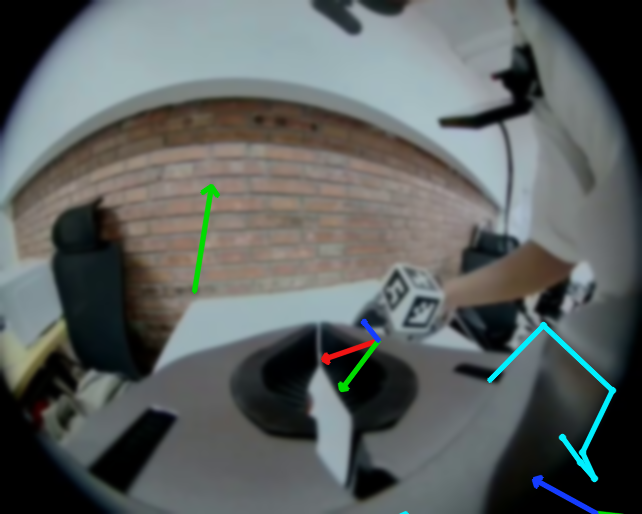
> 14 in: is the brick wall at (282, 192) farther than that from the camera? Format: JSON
{"result": true}
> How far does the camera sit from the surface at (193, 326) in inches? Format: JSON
{"result_in": 13.8}
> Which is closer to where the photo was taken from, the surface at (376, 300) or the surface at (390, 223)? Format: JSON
{"result": "surface at (376, 300)"}
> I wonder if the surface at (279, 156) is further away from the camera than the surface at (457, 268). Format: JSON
{"result": false}
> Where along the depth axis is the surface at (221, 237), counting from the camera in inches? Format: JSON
{"result_in": 18.3}
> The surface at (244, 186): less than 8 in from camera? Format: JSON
{"result": false}
